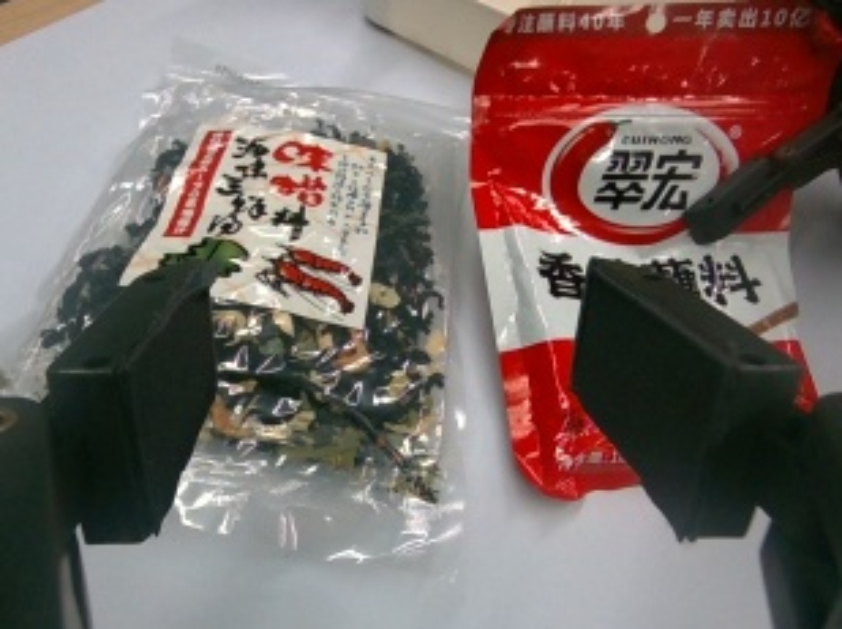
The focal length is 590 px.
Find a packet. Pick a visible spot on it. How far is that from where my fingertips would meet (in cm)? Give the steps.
Where the fingertips would meet: pixel (385, 301), depth ≈ 10.8 cm
Packet: pixel (633, 96), depth ≈ 27.1 cm
Forward = object depth - fingertip depth = 27.1 - 10.8 = 16.3 cm
Right of the fingertips ≈ 12.2 cm
Down from the fingertips ≈ -10.2 cm
Straight-line distance = √(forward² + right² + down²) = √(16.3² + 12.2² + (-10.2)²) = 22.8 cm
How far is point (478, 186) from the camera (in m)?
0.289
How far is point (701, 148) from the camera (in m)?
0.272
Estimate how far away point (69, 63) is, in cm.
36.0
